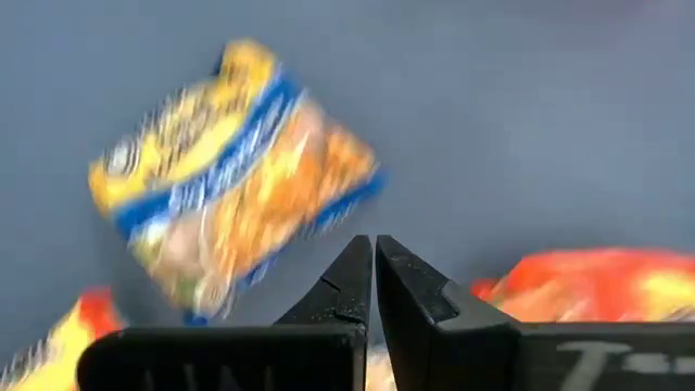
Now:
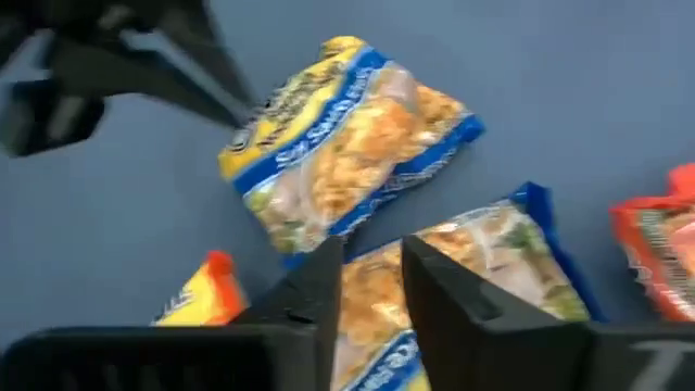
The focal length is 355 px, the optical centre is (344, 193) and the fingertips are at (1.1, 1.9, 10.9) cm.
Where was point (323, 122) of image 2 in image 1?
[228, 159]
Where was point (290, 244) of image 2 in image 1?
[187, 300]
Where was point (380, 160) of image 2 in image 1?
[289, 213]
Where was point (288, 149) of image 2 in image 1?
[185, 185]
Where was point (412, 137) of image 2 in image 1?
[319, 189]
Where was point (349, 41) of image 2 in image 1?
[258, 55]
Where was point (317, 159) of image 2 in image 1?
[221, 203]
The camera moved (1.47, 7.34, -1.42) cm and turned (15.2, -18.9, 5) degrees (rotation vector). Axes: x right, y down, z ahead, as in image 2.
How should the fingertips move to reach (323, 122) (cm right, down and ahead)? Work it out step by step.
In image 1: (228, 159)
Lens distortion: small
With the camera's turn undone = (228, 159) rotated by (-15.2, 18.9, -5) degrees = (351, 259)
Disparity in y = 259 - 122 = 137 px
Pixels from centre = 259 - 193 = 66 px
Depth = (focal length * move down - pixels from centre * move ahead) / disparity = (355 * 7.34 - 66 * (-1.42)) / 137 = (2605.7 - (-93.72)) / 137 = 2699.42 / 137 = 19.7 cm
Right of the camera = (x - centre x) * depth / focal length = (323 - 344) * 19.7 / 355 = -1.2 cm
Down from the camera = (y - centre y) * depth / focal length = (122 - 193) * 19.7 / 355 = -3.9 cm
Offset = (right, down, depth) - fingertips = (-1.2, -3.9, 19.7) - (1.1, 1.9, 10.9) = (-2.3, -5.8, 8.8) cm
Would closing now pinch that exact spot? no
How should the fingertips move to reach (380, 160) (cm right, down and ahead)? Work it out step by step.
In image 1: (289, 213)
Lens distortion: small
With the camera's turn undone = (289, 213) rotated by (-15.2, 18.9, -5) degrees = (414, 312)
Disparity in y = 312 - 160 = 152 px
Pixels from centre = 312 - 193 = 119 px
Depth = (focal length * move down - pixels from centre * move ahead) / disparity = (355 * 7.34 - 119 * (-1.42)) / 152 = (2605.7 - (-168.98)) / 152 = 2774.68 / 152 = 18.3 cm
Right of the camera = (x - centre x) * depth / focal length = (380 - 344) * 18.3 / 355 = 1.9 cm
Down from the camera = (y - centre y) * depth / focal length = (160 - 193) * 18.3 / 355 = -1.7 cm
Offset = (right, down, depth) - fingertips = (1.9, -1.7, 18.3) - (1.1, 1.9, 10.9) = (0.8, -3.6, 7.4) cm
Would closing now pinch that exact spot? no
